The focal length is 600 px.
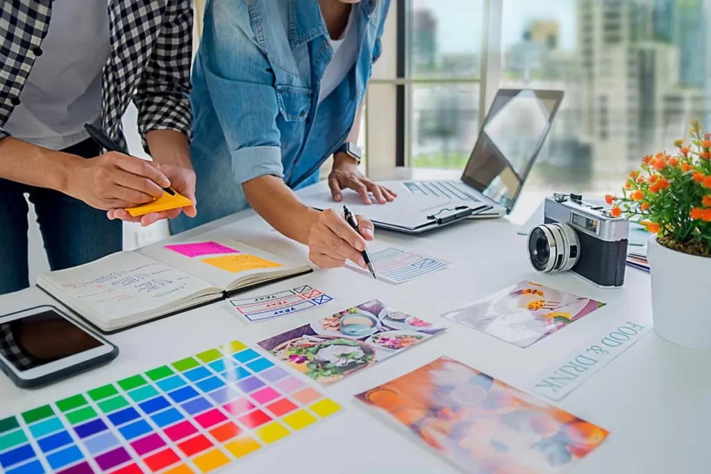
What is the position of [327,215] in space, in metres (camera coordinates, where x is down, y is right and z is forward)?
(-0.03, -0.04, 0.88)

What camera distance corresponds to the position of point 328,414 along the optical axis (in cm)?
54

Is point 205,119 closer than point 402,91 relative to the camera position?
Yes

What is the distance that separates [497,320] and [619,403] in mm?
196

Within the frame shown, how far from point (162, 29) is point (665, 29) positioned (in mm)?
2188

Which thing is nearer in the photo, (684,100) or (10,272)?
(10,272)

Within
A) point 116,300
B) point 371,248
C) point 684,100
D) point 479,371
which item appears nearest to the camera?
point 479,371

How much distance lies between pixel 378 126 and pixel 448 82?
35cm

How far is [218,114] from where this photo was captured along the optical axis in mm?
1110

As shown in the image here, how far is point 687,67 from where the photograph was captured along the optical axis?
2.49 metres

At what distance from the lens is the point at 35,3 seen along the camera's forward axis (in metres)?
0.92

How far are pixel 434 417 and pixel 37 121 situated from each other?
96 cm

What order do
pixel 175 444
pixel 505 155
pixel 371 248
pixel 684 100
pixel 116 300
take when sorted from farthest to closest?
pixel 684 100 > pixel 505 155 > pixel 371 248 > pixel 116 300 > pixel 175 444

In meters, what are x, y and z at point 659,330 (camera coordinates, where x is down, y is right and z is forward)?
(0.11, 0.34, 0.67)

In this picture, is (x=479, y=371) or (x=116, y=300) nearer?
(x=479, y=371)

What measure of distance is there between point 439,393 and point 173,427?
24 centimetres

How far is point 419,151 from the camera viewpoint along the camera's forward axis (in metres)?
2.72

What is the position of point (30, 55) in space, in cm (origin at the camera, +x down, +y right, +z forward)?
(-29, -52, 95)

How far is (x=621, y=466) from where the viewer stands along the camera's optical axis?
46 cm

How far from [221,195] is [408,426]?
893 millimetres

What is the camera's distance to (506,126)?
132 centimetres

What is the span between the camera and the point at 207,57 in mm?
1140

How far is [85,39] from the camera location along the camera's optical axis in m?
1.09
